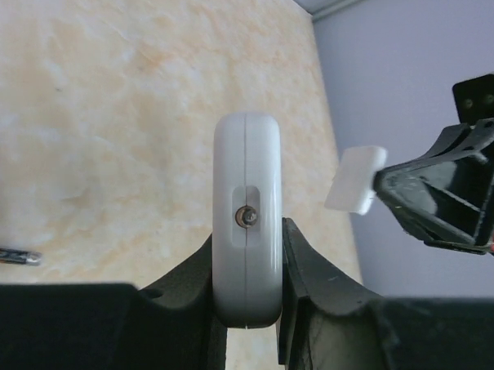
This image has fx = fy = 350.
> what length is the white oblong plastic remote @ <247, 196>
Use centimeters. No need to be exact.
5 centimeters
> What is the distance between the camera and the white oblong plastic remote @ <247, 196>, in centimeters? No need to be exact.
9 centimeters
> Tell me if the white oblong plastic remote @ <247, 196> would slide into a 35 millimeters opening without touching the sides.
Yes
